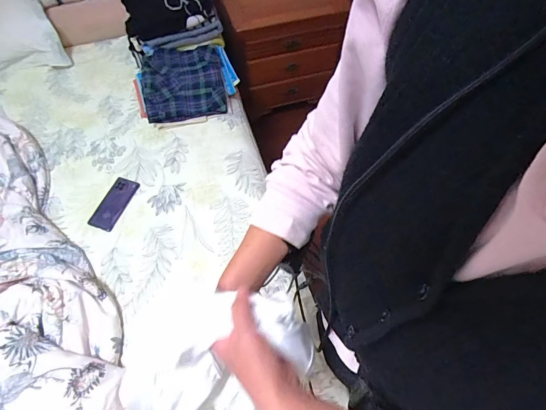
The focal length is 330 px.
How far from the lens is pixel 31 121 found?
3.990 feet

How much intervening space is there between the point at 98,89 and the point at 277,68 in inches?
33.35

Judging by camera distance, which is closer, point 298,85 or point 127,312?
point 127,312

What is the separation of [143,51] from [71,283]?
35.06 inches

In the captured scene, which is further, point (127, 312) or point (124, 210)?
point (124, 210)

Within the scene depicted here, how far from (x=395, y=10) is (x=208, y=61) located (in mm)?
1128

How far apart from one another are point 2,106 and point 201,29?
83.6 cm

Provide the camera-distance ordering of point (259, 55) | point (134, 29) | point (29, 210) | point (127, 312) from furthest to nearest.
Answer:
point (259, 55)
point (134, 29)
point (29, 210)
point (127, 312)

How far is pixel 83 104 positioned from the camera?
4.162ft

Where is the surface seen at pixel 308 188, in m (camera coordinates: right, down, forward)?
(0.043, -0.021, 0.406)

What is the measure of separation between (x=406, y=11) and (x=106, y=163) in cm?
110.3

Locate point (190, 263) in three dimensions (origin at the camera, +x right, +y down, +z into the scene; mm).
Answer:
(-222, 158, 889)

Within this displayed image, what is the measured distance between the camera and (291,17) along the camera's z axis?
4.964ft

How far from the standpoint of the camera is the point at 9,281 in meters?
0.807

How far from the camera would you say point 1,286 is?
79.8cm

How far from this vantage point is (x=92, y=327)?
30.77 inches

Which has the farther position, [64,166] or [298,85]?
[298,85]

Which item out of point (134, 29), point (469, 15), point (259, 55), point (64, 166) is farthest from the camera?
point (259, 55)

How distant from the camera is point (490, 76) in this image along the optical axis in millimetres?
176

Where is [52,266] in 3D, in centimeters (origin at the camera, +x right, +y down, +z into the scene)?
(-55.2, 15.5, 82.8)

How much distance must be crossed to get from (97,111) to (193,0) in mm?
540

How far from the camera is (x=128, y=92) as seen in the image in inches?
51.18

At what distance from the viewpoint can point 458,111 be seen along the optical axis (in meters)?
0.198
